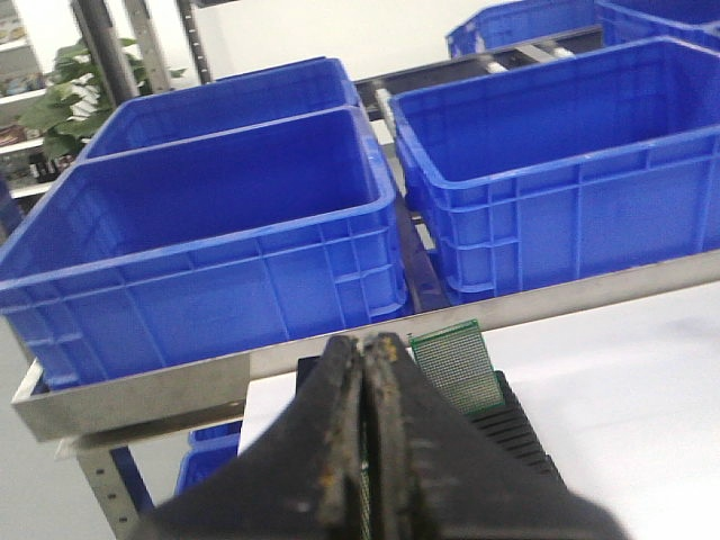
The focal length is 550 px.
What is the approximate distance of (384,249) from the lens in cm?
56.6

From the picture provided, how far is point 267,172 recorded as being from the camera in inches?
32.33

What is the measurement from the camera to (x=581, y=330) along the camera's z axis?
581mm

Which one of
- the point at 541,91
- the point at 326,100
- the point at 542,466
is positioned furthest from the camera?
the point at 326,100

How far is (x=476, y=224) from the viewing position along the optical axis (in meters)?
0.564

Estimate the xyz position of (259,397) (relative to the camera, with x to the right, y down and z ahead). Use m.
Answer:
(-0.107, 0.160, 0.581)

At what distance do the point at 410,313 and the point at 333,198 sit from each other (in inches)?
11.42

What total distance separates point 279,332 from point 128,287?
16.1 centimetres

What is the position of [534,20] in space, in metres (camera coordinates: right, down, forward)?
(0.534, -0.688, 1.706)

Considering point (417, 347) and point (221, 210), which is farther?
point (221, 210)

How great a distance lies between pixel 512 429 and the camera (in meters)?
0.431

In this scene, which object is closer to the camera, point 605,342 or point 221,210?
point 605,342

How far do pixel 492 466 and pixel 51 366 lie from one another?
639mm

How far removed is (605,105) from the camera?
0.830 metres

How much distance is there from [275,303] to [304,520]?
0.537 meters

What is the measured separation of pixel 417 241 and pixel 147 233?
42.1 cm

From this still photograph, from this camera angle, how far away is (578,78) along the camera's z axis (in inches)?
31.70

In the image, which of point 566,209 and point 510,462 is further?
point 566,209

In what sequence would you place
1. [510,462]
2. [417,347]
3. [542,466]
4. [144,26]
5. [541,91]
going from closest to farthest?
[510,462] < [542,466] < [417,347] < [541,91] < [144,26]

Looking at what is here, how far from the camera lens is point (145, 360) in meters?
0.603

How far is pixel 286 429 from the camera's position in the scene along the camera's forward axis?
3.09 inches

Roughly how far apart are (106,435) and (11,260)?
0.744ft

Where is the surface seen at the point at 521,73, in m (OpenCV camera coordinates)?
(0.229, -0.245, 0.792)
